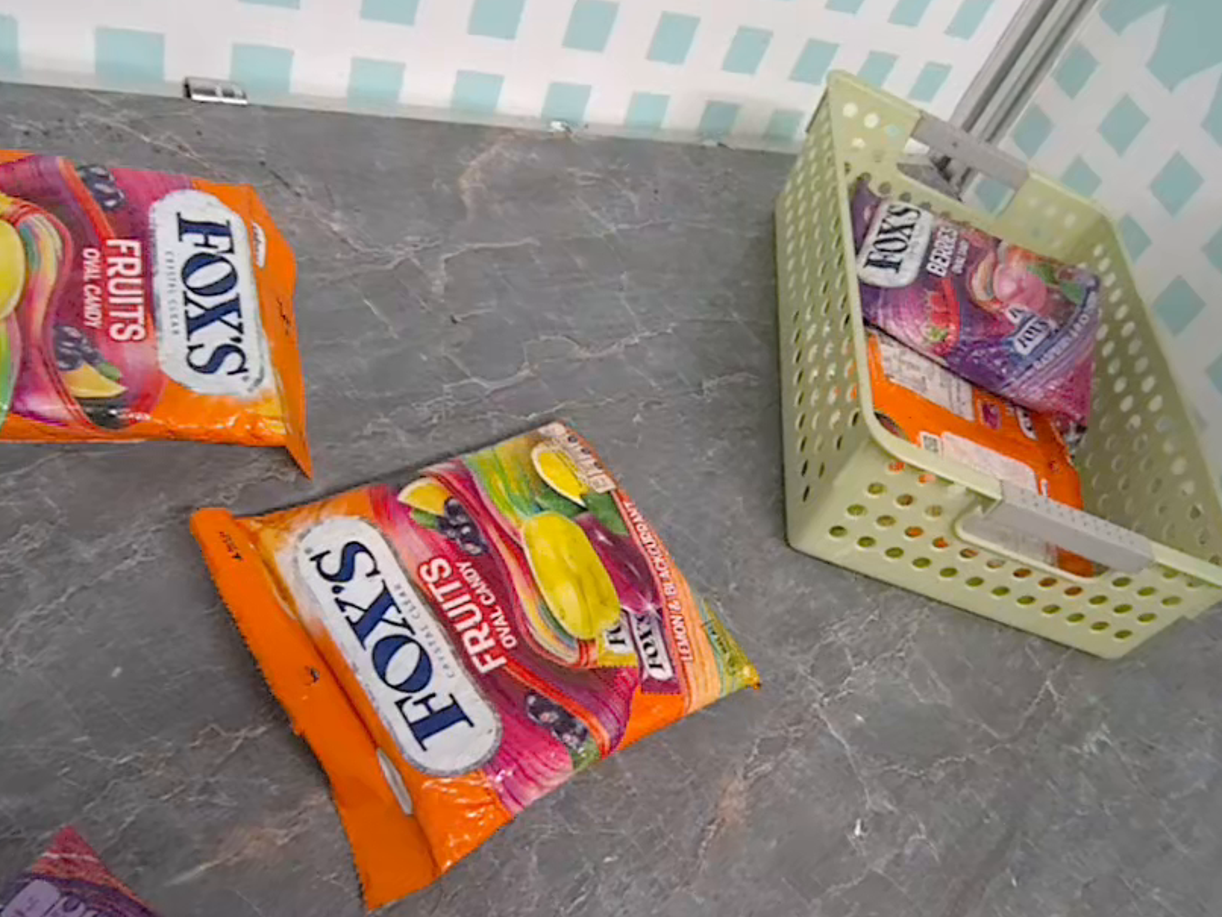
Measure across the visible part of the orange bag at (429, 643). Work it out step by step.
Real size ≈ 15.2 cm
Edges: (288, 711), (655, 536)
Size in pixels = √((655 − 288)² + (711 − 536)²) = 407 px
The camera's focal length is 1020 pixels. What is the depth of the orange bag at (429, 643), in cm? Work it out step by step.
Distance = focal length × real size ÷ size in pixels = 1020 × 15.2 ÷ 407 = 38.1 cm
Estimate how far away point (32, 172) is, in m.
0.38
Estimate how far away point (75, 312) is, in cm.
35.8
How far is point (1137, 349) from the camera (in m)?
0.58
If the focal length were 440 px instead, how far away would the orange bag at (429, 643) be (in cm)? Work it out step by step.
Distance = focal length × real size ÷ size in pixels = 440 × 15.2 ÷ 407 = 16.4 cm
